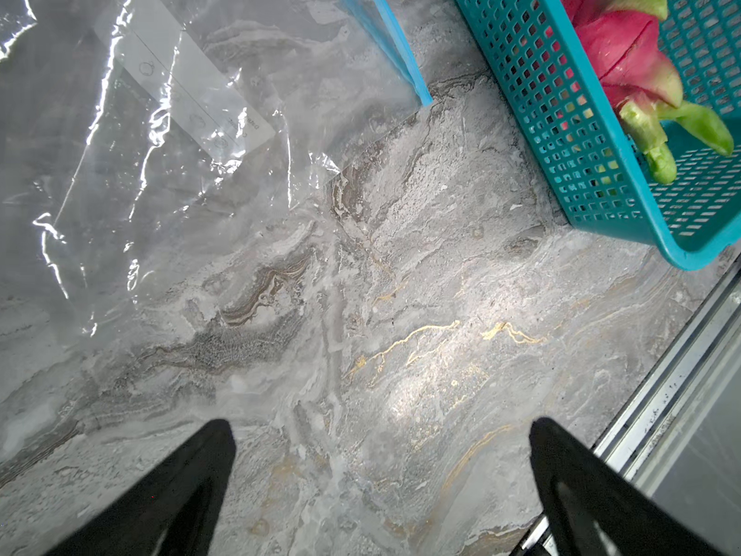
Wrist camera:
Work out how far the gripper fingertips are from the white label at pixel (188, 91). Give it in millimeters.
279

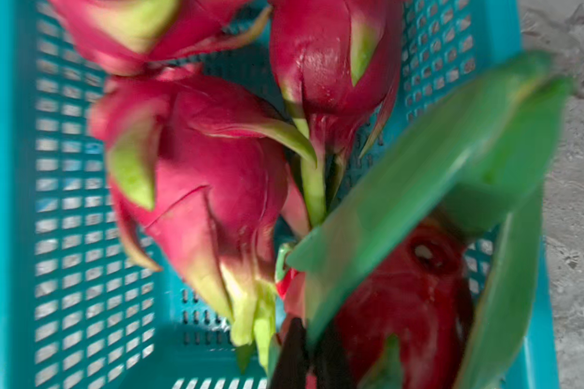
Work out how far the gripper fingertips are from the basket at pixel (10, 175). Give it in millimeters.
173

